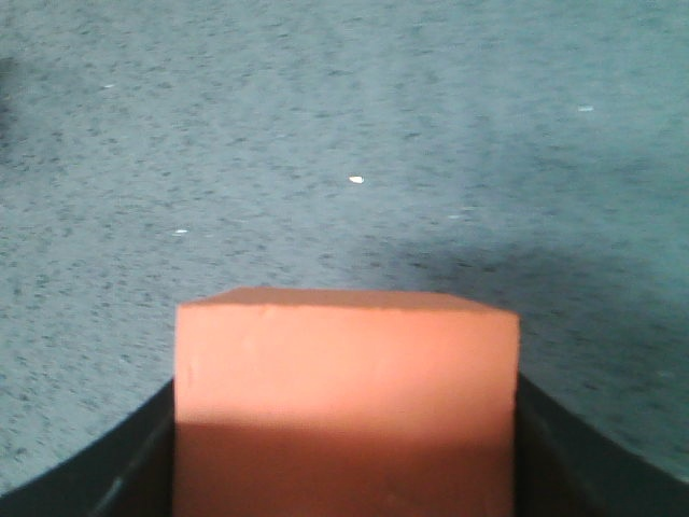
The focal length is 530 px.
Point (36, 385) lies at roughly 262mm from the camera.
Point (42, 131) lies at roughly 292mm from the camera.
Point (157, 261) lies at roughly 264mm from the camera.
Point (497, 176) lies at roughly 242mm from the camera.
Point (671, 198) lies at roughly 227mm from the camera.
